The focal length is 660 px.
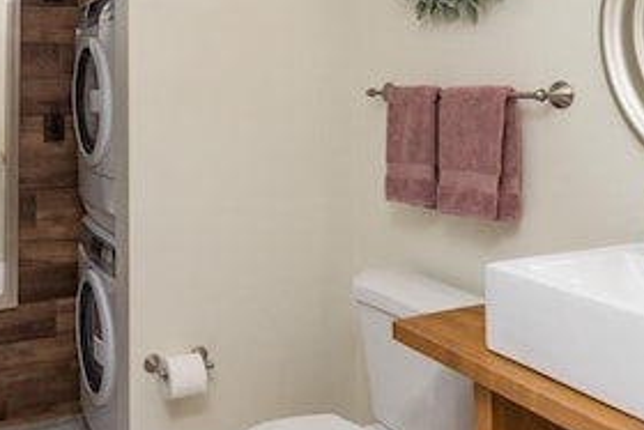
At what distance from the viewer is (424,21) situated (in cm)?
200

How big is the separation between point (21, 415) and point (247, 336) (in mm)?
1202

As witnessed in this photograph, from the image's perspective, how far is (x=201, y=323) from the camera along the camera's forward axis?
6.78ft

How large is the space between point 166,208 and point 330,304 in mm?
693

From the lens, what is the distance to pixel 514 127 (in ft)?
5.77

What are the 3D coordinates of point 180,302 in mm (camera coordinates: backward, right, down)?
(-2018, -443, 266)

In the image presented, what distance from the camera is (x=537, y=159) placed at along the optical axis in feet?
5.82

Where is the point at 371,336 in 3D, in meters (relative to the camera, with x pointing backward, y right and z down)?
(-1.91, 0.12, 0.32)

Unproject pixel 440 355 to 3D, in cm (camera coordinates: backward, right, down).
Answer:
(-142, 22, 27)

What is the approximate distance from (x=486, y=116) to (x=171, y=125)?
87 cm

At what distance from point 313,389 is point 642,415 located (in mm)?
1317

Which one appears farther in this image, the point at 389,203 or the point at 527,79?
the point at 389,203

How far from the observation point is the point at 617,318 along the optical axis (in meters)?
1.16

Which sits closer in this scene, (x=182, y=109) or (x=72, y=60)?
(x=182, y=109)

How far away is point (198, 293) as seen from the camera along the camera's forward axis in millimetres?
2052

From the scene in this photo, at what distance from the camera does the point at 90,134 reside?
2.27 metres

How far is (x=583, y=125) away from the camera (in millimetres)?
1668

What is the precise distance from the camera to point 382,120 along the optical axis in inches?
85.6

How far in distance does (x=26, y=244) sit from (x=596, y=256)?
2.06m

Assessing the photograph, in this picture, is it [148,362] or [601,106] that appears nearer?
[601,106]

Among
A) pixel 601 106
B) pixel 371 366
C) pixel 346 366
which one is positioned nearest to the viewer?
pixel 601 106

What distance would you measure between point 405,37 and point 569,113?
0.58 m

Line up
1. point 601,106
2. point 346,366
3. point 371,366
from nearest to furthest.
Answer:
point 601,106 → point 371,366 → point 346,366
